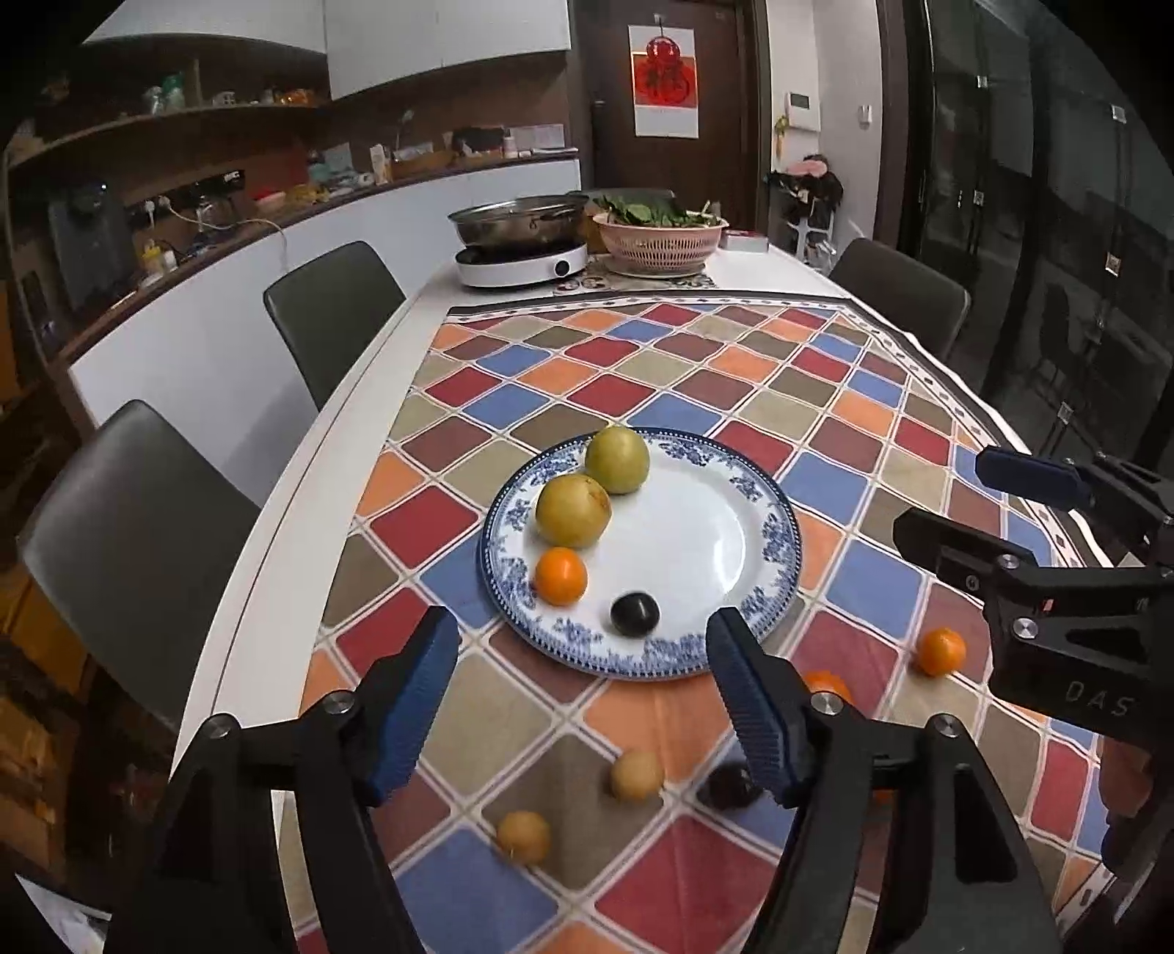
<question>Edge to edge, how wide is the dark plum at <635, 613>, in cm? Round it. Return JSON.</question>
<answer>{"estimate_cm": 3}</answer>
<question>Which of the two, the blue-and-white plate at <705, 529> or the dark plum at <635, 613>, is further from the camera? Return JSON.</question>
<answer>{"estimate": "blue-and-white plate"}</answer>
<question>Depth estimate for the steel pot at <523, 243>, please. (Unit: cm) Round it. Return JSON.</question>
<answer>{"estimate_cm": 67}</answer>
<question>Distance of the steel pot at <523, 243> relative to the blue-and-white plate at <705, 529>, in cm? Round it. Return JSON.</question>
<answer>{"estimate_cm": 61}</answer>
